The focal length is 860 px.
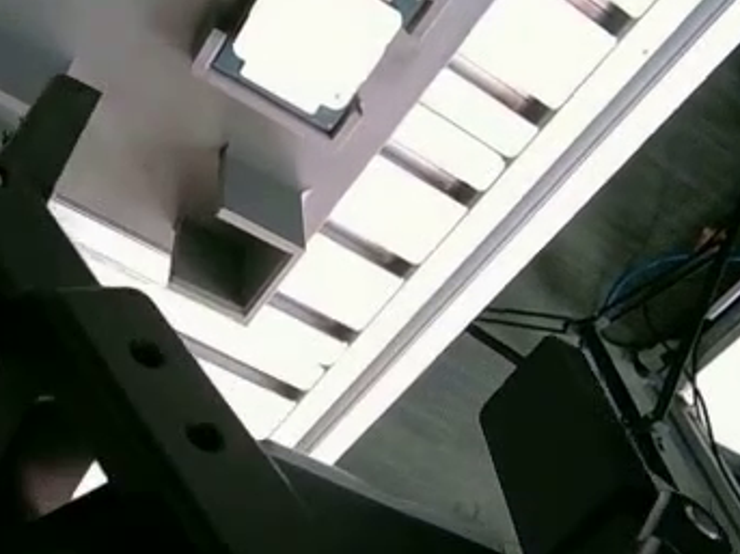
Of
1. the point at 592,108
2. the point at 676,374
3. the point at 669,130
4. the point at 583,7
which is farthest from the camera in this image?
the point at 669,130

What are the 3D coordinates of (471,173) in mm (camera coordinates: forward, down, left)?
(330, -39, -37)

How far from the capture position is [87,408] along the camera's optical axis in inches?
2.99

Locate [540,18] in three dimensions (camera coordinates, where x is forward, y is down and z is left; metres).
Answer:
(0.298, -0.087, -0.057)

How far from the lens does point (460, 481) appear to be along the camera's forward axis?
172.5cm

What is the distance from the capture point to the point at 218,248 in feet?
1.042

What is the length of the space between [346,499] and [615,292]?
1.407 metres

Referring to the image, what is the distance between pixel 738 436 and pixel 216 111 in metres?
1.393

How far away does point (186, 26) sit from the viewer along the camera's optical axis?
27.7 cm

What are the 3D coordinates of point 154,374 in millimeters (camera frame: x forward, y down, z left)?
(78, 9, 20)

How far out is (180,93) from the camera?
290 mm

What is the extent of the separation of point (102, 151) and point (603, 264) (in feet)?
3.996

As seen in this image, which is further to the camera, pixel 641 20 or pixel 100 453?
pixel 641 20

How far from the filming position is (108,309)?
8.3 cm

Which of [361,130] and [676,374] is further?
[676,374]

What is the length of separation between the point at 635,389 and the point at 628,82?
1.209 metres

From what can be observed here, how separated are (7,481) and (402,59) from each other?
0.230 metres

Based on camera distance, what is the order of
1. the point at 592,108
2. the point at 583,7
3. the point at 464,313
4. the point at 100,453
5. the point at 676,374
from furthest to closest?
the point at 676,374, the point at 464,313, the point at 592,108, the point at 583,7, the point at 100,453

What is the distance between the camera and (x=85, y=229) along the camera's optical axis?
1.057 ft

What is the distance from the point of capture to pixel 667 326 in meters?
1.463

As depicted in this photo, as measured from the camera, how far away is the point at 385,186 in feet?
1.077

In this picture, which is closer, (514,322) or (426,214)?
(426,214)

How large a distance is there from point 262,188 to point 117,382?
0.229m
